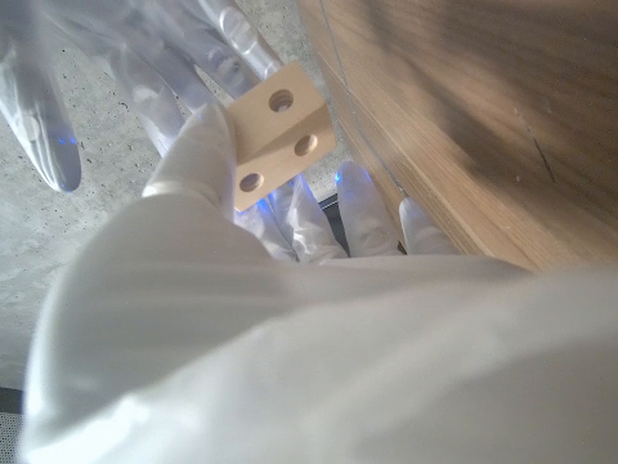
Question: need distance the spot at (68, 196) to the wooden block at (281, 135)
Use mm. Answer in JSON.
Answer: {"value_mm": 799}

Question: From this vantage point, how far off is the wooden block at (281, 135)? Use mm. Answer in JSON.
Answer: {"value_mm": 119}

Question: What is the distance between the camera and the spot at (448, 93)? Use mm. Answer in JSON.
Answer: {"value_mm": 185}

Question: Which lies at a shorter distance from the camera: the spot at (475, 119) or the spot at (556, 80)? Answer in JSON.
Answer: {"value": "spot at (556, 80)"}

